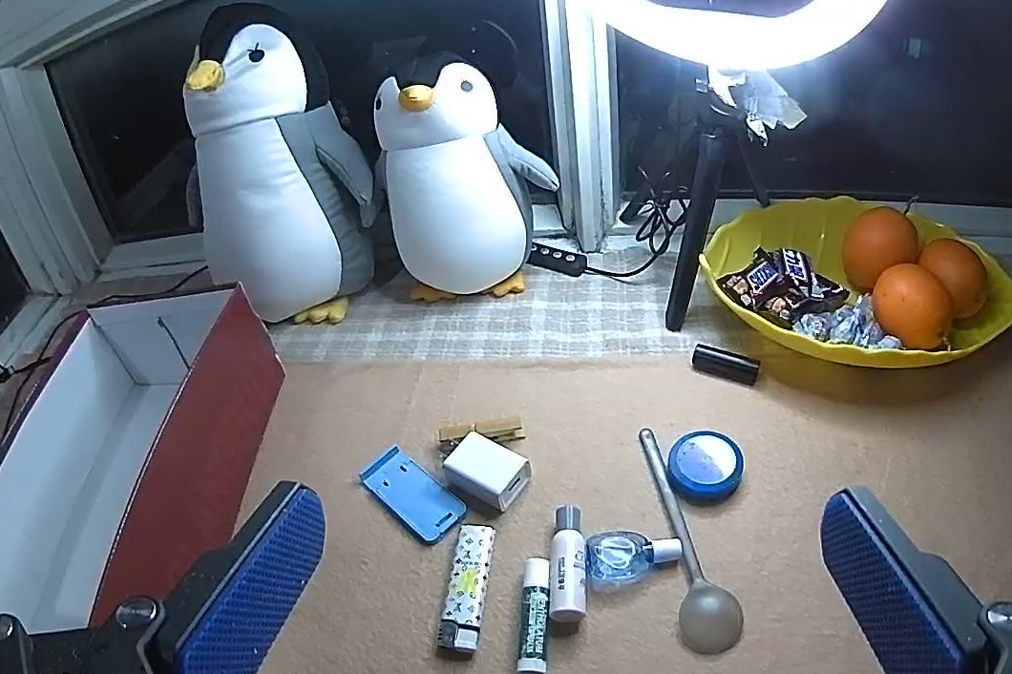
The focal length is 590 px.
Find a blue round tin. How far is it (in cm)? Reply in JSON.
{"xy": [705, 464], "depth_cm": 36.3}
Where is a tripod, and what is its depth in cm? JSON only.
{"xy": [702, 203], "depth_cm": 44.4}
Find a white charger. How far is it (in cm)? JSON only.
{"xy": [485, 472], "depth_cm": 35.9}
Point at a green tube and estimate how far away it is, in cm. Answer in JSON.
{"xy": [533, 615], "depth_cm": 29.3}
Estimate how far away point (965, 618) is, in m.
0.062
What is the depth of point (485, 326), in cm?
49.8
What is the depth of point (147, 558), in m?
0.246
